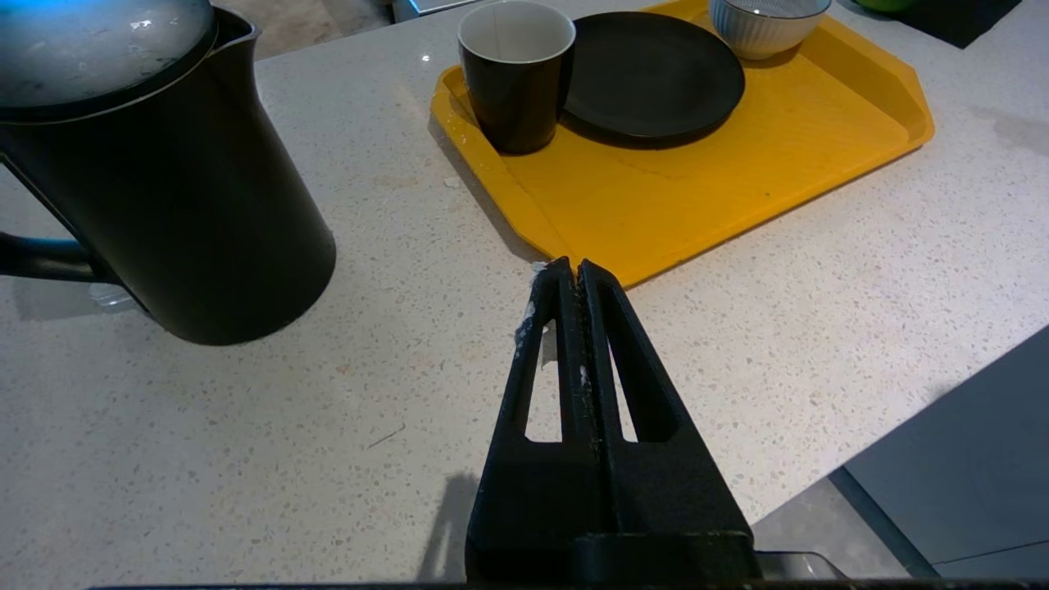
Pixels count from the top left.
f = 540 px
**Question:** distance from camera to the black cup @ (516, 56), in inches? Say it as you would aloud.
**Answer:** Eighteen inches.

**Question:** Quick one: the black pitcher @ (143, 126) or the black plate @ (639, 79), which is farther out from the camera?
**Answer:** The black plate.

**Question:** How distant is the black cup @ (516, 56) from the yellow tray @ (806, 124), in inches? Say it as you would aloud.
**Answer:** Eleven inches.

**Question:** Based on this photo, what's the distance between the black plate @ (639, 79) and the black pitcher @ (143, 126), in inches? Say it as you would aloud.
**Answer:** Seventeen inches.

